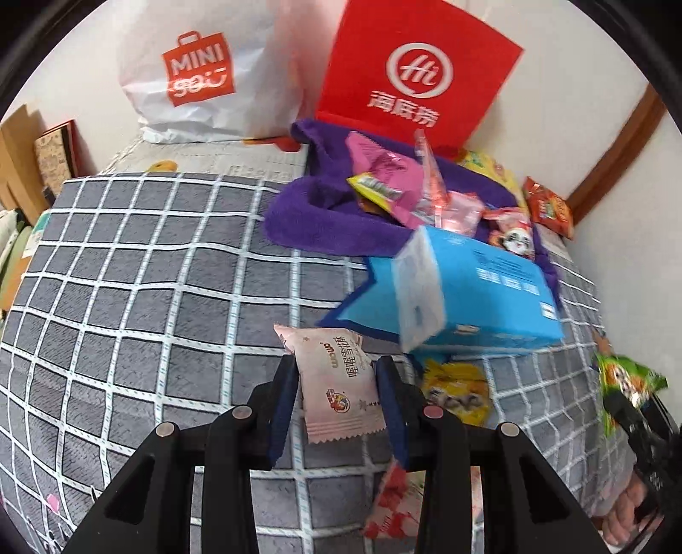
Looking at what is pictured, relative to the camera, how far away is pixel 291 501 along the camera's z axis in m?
0.11

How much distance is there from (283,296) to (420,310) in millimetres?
97

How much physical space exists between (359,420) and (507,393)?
17.4 cm

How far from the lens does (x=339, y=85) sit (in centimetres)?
25.9

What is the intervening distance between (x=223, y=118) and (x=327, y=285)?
263 mm

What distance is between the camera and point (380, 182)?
22.2 cm

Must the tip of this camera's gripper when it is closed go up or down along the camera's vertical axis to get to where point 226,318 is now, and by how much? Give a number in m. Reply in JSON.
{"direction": "up", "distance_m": 0.020}

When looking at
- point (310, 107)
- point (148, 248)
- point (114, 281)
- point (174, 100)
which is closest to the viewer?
point (114, 281)

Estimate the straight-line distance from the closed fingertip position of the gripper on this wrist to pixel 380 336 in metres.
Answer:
0.07

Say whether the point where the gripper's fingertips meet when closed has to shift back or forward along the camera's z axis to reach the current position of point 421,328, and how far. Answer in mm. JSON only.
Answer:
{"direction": "forward", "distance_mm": 38}

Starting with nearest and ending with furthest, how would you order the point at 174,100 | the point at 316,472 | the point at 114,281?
the point at 316,472
the point at 114,281
the point at 174,100

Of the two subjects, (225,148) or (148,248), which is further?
(225,148)

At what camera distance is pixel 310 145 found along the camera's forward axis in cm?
25.6

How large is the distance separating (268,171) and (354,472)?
295 millimetres

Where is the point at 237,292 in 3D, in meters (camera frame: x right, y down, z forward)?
(-0.071, -0.003, 0.179)

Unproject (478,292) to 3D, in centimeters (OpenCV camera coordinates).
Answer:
(9.8, -0.3, 16.1)

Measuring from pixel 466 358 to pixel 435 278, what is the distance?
0.287ft

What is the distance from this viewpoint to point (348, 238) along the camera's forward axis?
0.20 meters

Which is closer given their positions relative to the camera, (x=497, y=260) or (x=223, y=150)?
(x=497, y=260)

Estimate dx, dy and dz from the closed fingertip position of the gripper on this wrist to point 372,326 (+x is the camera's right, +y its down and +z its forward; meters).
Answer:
(0.027, -0.013, 0.063)

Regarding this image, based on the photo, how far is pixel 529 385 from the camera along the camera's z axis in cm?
20.2

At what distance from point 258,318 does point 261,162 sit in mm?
203

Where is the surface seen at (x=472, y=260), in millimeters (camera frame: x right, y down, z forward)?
(101, -27, 175)

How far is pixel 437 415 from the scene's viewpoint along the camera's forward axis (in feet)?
0.23

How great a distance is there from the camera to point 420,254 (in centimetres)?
18.4

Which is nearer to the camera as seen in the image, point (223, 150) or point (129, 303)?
point (129, 303)

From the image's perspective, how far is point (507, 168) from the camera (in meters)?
0.45
